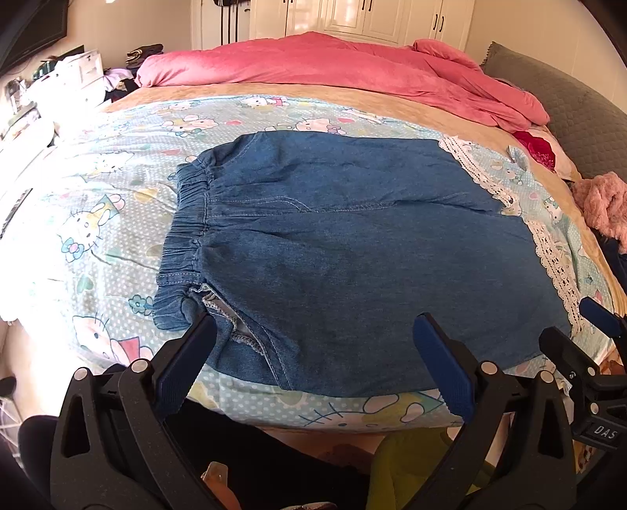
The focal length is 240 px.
- Next: the spot at pixel (215,385) or the spot at pixel (183,222), which is closer to the camera?
- the spot at pixel (215,385)
- Check whether the spot at pixel (448,198) lies at a greater depth than the spot at pixel (356,396). Yes or no?
- yes
- the depth at the spot at pixel (221,419) (inches)?
- approximately 5.8in
- Given 3in, is the spot at pixel (134,303) nearer the camera than that? Yes or no?
- no
- What distance separates the spot at pixel (401,97) from the camera (inches)?
- approximately 26.0in
- Estimate the real-world distance between the spot at pixel (401,97) and the spot at pixel (134,303). In inches, please.
- approximately 35.0in
